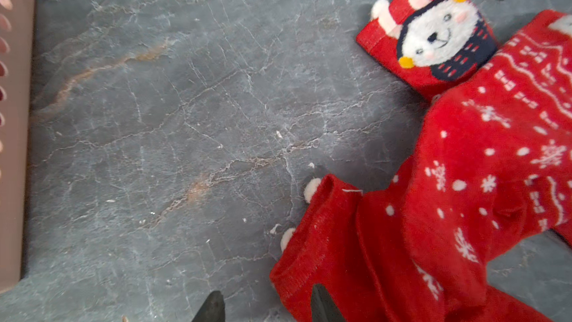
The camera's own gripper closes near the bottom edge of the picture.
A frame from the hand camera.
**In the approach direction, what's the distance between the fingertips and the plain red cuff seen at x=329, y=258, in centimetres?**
3.5

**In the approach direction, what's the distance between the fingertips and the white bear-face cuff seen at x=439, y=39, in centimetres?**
12.2

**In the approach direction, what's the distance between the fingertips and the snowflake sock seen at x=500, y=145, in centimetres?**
5.9

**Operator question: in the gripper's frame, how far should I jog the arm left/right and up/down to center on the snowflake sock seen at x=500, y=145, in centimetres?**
13.3 right; 5.0 up

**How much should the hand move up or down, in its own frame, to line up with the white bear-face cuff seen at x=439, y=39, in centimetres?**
10.3 up

